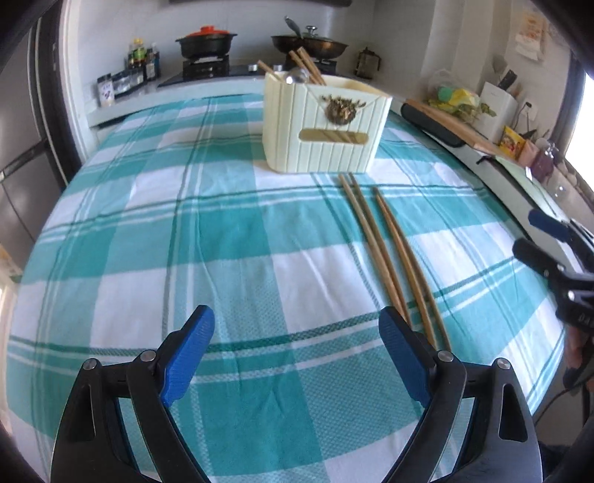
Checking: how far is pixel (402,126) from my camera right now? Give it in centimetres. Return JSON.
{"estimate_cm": 56.1}
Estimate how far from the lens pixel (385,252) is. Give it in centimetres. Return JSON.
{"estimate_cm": 22.2}
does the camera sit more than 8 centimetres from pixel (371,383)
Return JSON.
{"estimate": true}
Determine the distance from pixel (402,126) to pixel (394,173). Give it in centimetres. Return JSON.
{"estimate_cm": 35.6}
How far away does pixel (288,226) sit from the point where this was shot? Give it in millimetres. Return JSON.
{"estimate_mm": 235}
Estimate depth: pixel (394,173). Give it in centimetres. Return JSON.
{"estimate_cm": 34.2}
